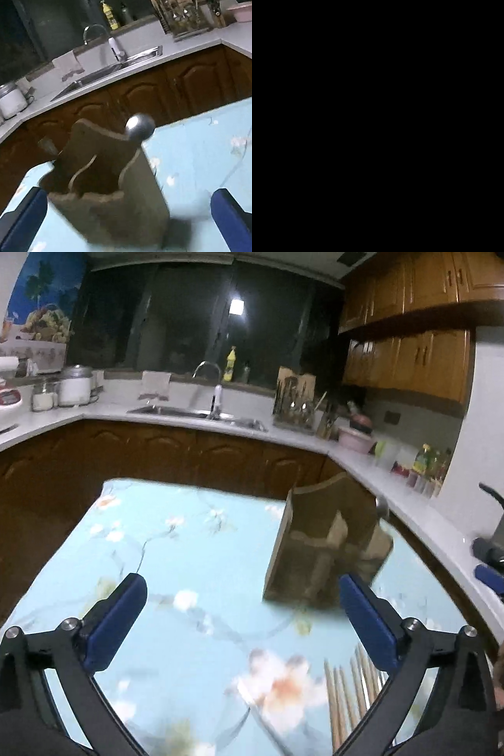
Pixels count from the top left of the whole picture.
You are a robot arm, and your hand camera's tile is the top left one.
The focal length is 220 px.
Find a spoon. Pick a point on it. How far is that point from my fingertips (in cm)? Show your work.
Where the fingertips would meet: pixel (129, 189), depth ≈ 12.9 cm
Spoon: pixel (140, 126), depth ≈ 26.8 cm
Forward = object depth - fingertip depth = 26.8 - 12.9 = 13.9 cm
Right of the fingertips ≈ 1.4 cm
Down from the fingertips ≈ -3.9 cm
Total distance = √(forward² + right² + down²) = √(13.9² + 1.4² + (-3.9)²) = 14.5 cm
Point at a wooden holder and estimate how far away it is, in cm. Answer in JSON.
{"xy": [108, 198], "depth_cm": 24.0}
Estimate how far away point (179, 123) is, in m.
0.55
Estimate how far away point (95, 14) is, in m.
1.73
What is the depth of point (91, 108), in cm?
137.0
